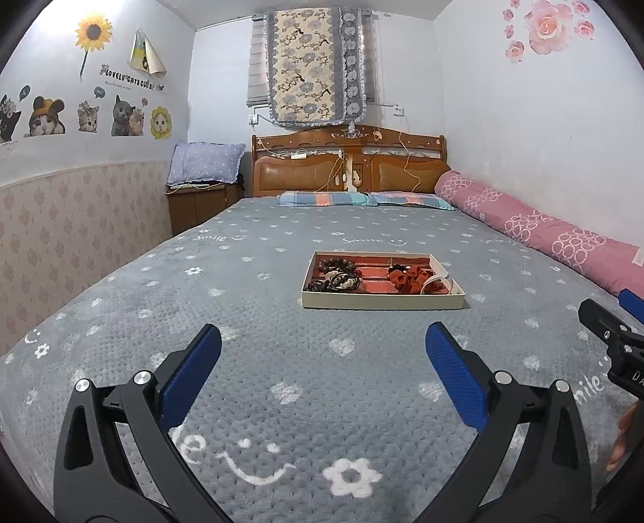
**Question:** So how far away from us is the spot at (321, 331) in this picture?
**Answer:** 40.4 centimetres

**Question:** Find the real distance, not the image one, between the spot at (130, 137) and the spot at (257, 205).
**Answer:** 115.4 centimetres

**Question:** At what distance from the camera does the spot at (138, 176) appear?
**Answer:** 143.4 centimetres

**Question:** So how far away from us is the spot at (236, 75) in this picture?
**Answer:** 185.1 centimetres

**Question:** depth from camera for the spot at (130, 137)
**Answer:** 125.0 centimetres

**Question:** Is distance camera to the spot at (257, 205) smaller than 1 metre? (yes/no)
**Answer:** no

